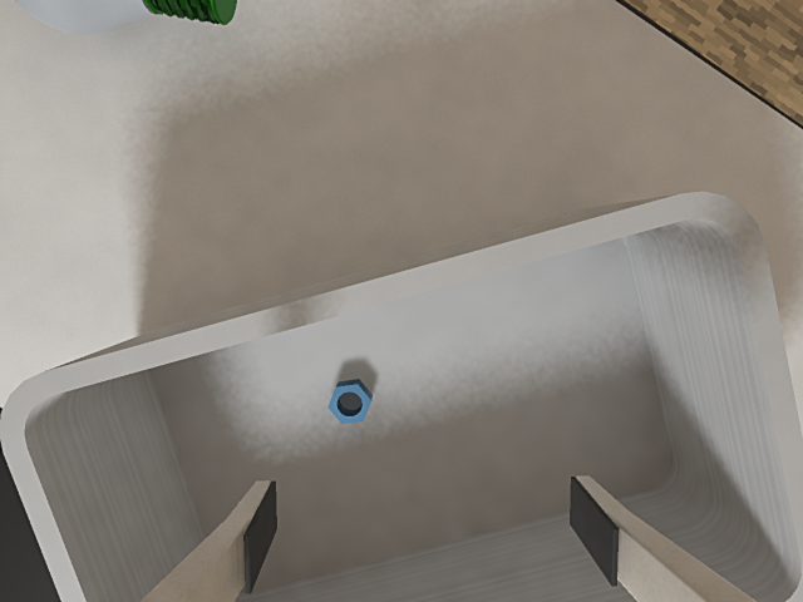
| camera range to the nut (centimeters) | 22 |
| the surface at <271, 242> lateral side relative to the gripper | left |
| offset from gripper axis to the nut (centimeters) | left by 3, then up by 1 |
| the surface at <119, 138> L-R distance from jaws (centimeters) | left by 12 |
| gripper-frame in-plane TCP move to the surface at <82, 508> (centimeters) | left by 11, then down by 1 |
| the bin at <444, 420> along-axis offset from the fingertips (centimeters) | 7 |
